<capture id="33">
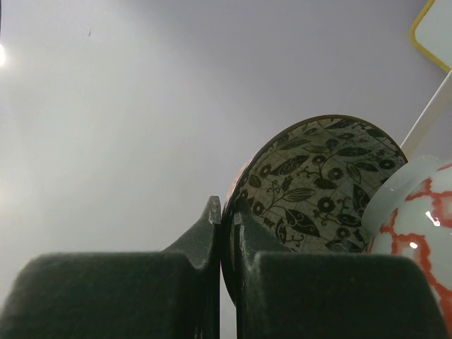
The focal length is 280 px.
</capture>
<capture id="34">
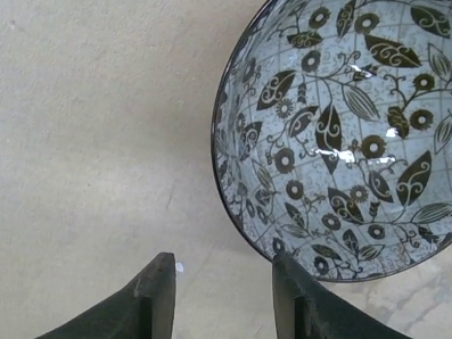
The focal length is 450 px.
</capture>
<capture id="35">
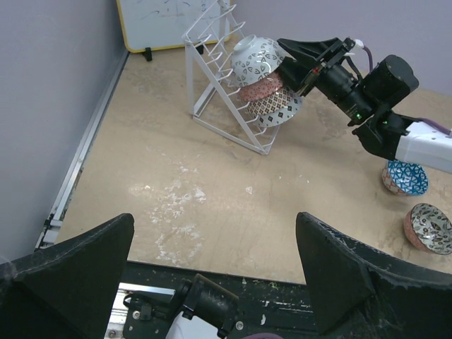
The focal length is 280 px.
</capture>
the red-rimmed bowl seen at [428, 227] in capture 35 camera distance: 25 inches
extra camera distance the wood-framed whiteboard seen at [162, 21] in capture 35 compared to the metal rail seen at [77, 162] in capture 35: 4 inches
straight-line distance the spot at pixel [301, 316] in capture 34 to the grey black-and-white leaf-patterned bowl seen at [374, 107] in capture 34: 5 inches
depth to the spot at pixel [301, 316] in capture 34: 4 inches
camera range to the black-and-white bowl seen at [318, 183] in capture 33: 7 inches
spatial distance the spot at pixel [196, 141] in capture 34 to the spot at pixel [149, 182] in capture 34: 1 inch
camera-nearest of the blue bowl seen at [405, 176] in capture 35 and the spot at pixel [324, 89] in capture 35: the spot at pixel [324, 89] in capture 35
